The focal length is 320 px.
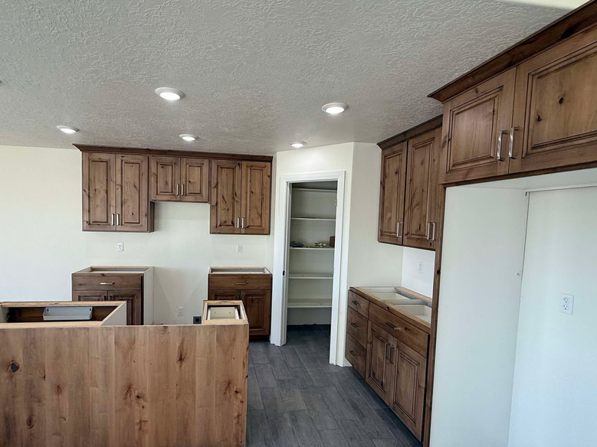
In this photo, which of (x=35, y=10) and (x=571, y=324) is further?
(x=571, y=324)

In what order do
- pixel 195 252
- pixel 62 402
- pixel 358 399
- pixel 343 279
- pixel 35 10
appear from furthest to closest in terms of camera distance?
pixel 195 252 > pixel 343 279 > pixel 358 399 > pixel 62 402 > pixel 35 10

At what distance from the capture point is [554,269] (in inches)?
82.5

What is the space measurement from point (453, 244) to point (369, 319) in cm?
116

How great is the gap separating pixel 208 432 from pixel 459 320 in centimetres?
183

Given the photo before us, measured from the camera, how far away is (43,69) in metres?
1.69

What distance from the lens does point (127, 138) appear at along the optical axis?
3267 mm

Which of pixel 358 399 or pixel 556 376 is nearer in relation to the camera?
pixel 556 376

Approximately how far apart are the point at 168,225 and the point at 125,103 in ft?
7.20

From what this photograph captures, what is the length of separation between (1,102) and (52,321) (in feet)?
5.54

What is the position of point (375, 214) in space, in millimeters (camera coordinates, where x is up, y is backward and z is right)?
(82, -3528, 800)

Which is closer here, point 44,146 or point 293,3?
point 293,3

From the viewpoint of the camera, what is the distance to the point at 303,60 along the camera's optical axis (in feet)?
5.44

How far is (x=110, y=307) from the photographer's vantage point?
7.80ft

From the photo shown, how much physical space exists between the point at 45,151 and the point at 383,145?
4105 mm

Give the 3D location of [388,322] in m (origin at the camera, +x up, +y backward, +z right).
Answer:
(-0.83, -2.68, 0.72)

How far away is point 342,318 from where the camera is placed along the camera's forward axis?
11.4 feet

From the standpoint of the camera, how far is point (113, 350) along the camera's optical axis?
186cm

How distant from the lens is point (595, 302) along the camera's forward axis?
73.7 inches

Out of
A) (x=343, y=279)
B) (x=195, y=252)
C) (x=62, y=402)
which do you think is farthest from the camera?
(x=195, y=252)

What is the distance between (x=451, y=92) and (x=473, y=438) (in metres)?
2.26

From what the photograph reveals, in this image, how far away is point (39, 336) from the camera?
1.74 metres

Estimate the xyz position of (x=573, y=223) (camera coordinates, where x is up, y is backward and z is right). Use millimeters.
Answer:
(-8, -2017, 1559)
